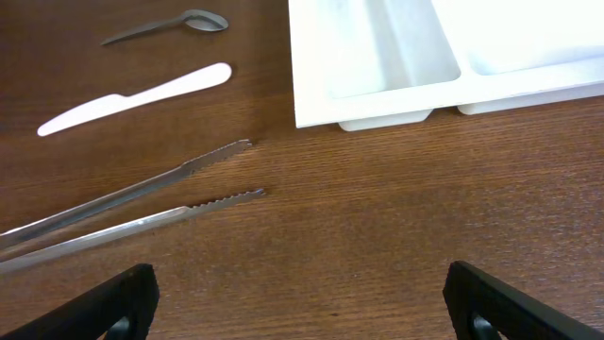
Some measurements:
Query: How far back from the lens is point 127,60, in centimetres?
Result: Point 127,60 sits 28.8 centimetres from the camera.
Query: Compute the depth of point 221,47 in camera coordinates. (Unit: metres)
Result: The z-distance from the camera to point 221,47 is 0.275 metres.
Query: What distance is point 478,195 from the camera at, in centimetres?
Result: Looking through the camera, point 478,195 is about 17.8 centimetres away.
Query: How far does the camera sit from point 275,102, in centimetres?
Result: Point 275,102 sits 23.5 centimetres from the camera.
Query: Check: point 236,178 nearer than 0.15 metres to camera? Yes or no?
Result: No
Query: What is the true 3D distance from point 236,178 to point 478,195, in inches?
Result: Point 236,178 and point 478,195 are 5.9 inches apart.
